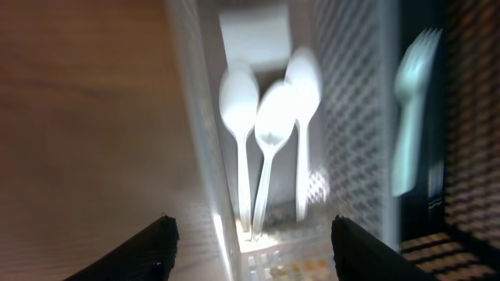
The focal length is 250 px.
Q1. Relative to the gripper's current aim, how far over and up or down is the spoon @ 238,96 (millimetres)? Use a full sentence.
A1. The sideways and vertical offset from the gripper's axis to the spoon @ 238,96 is 13 mm left and 2 mm up.

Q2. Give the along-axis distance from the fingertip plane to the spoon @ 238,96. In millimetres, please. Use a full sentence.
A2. Ignoring sideways offset, the spoon @ 238,96 is ahead of the fingertips along the gripper's pointing direction by 172 mm.

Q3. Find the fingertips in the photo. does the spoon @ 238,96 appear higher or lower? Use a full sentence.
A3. In the photo, the spoon @ 238,96 appears higher than the fingertips.

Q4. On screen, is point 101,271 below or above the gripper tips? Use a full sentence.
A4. Point 101,271 appears below the gripper tips in the frame.

